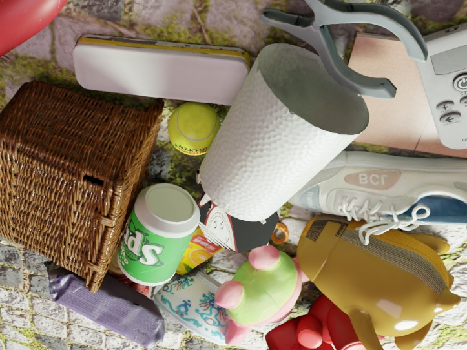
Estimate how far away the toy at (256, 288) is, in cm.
91.9
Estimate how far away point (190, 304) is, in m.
0.929
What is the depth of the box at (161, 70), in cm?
69.1
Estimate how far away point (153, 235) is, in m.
0.770
